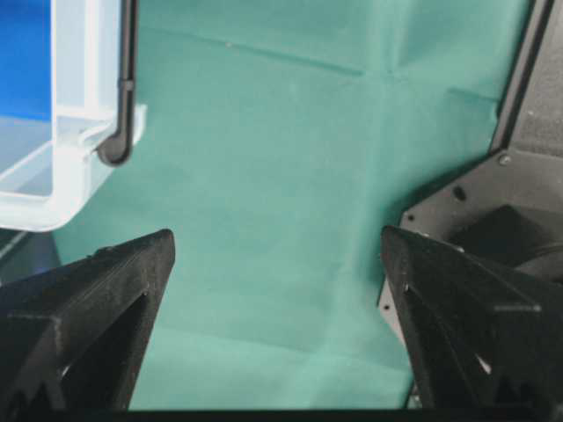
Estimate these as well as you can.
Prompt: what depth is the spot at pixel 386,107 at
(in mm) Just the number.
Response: 411

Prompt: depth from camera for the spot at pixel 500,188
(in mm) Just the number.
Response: 413

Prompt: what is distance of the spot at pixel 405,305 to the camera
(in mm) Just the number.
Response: 141

